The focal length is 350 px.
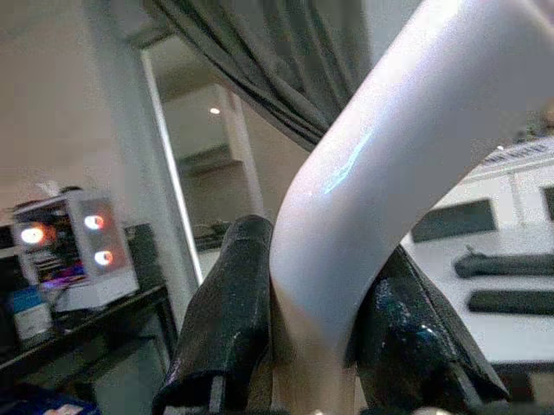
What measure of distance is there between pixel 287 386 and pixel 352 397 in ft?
0.057

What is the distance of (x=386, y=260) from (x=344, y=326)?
0.047 ft

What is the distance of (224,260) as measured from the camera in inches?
2.56

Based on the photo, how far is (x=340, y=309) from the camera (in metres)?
0.062

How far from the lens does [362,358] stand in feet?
0.217

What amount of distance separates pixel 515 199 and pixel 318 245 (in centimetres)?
114.5

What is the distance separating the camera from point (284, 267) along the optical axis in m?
0.062

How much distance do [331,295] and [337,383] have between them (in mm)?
24

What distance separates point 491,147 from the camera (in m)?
0.063

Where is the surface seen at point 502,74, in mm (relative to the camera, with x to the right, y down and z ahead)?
(37, -21, 57)

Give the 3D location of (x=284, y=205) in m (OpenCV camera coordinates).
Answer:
(0.002, 0.001, 0.067)

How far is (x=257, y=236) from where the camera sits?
0.071 m

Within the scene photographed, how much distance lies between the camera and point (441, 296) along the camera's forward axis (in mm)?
60

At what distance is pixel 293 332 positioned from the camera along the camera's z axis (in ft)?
0.211

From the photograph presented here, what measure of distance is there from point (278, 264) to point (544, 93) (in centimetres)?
5.6

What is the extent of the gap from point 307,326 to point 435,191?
0.033 m

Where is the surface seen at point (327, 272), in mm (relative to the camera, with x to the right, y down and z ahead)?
(9, 12, 59)

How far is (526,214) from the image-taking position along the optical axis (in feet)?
3.202
